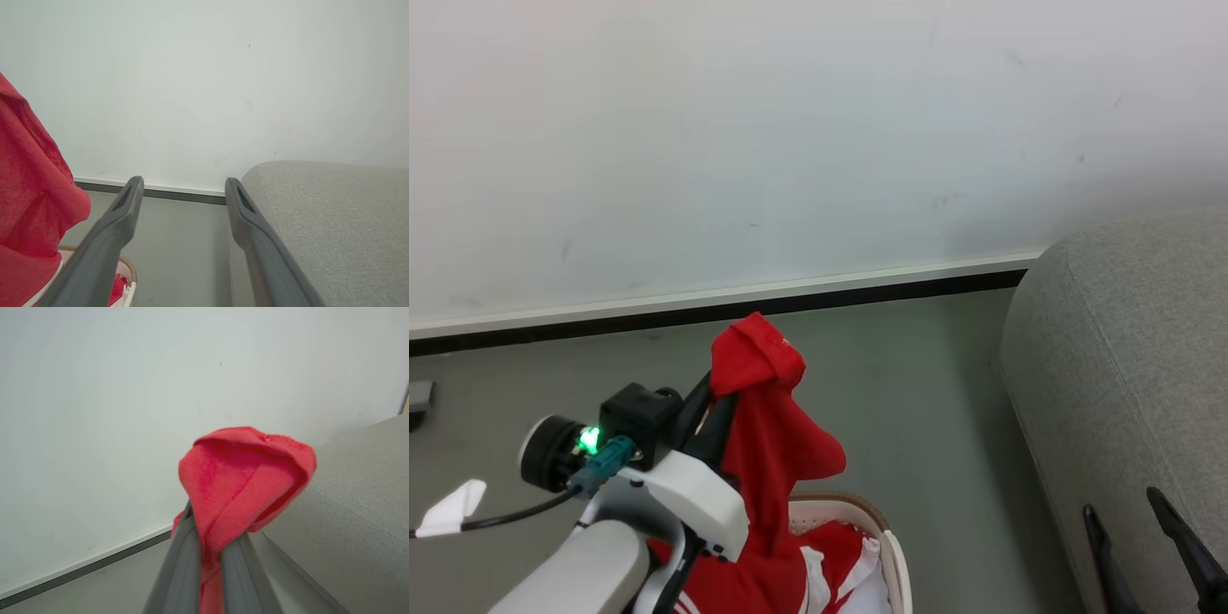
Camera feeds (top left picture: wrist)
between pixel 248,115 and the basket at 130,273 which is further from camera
Probably pixel 248,115.

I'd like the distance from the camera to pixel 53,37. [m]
Roughly 0.648 m from the viewpoint.

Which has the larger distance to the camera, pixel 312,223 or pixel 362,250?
Pixel 312,223 lies farther out.

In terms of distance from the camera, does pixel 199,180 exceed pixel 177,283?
yes

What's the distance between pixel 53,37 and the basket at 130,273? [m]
I get 0.756 m.

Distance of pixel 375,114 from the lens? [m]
That's 0.706 m.

